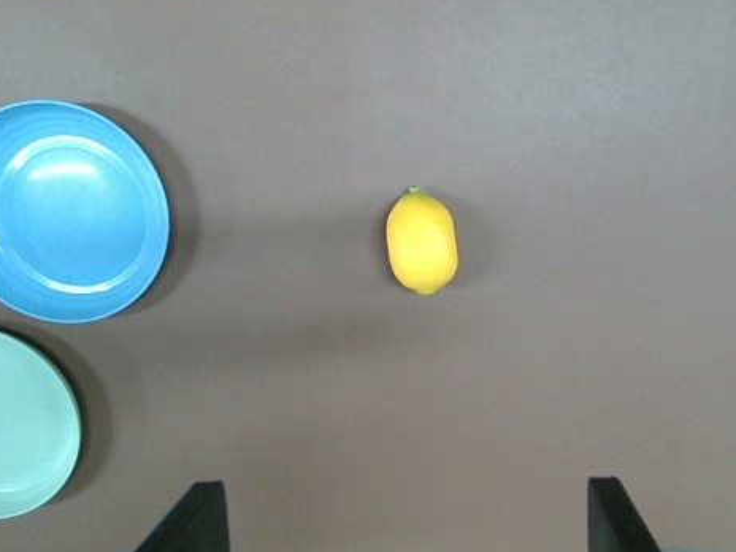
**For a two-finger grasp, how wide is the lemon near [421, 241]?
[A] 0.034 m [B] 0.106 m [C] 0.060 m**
C

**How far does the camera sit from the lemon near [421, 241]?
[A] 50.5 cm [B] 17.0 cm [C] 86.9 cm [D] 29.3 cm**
A

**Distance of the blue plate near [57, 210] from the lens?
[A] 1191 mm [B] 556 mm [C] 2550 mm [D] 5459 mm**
B

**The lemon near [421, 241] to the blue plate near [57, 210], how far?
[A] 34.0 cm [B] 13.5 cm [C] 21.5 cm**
A

